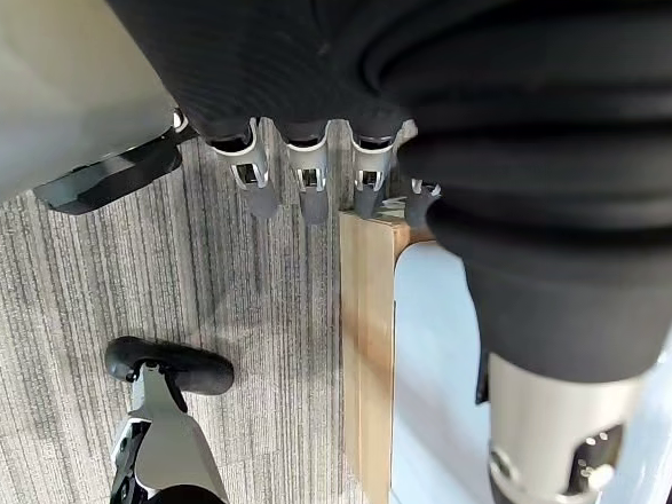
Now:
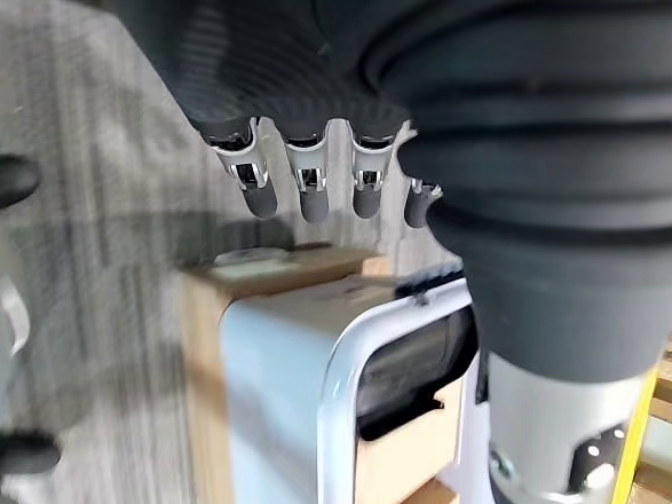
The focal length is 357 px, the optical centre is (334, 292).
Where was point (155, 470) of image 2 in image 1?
[309, 413]
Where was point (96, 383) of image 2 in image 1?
[266, 318]
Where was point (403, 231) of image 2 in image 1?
hidden
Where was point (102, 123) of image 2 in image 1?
hidden
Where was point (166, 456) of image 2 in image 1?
[320, 403]
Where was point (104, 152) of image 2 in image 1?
hidden
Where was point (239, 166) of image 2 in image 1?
on the gripper
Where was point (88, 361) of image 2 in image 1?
[261, 295]
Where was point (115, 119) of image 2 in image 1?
hidden
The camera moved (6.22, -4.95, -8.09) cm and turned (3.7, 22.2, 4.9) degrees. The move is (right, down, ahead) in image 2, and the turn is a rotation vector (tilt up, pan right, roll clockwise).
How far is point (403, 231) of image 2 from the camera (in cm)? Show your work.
Match in image 1: hidden, so can't triangulate
Estimated depth ≈ 111.2 cm
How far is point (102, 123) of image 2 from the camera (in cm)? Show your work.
Match in image 1: hidden, so can't triangulate
Estimated depth ≈ 54.0 cm
